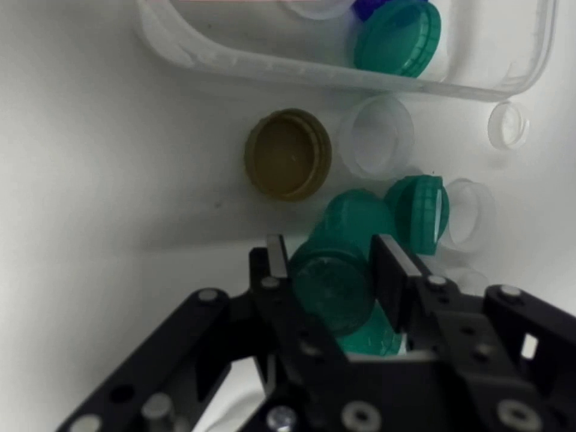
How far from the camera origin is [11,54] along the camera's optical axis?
129 mm

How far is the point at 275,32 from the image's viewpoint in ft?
0.579

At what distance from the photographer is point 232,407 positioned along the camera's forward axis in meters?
0.189

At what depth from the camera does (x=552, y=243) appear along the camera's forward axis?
30.6 centimetres

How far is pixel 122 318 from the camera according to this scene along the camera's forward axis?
0.159m

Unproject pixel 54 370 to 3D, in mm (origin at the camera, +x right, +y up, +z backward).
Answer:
(-89, -59, -148)

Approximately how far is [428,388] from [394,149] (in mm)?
154

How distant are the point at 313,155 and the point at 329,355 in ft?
0.379

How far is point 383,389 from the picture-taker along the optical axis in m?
0.085

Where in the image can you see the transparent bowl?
(293, 69)

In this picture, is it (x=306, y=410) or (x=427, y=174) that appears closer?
(x=306, y=410)

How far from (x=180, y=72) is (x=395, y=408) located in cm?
13.7

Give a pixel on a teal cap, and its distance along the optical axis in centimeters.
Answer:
[335, 294], 16.0 centimeters

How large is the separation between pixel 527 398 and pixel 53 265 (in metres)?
0.145

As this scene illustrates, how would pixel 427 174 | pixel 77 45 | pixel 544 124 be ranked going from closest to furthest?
pixel 77 45 < pixel 427 174 < pixel 544 124

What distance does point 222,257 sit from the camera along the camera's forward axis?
0.584ft

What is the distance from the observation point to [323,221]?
19.5 cm

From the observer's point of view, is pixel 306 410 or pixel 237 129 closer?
pixel 306 410

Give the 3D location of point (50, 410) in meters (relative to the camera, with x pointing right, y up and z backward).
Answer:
(-0.091, -0.075, -0.150)
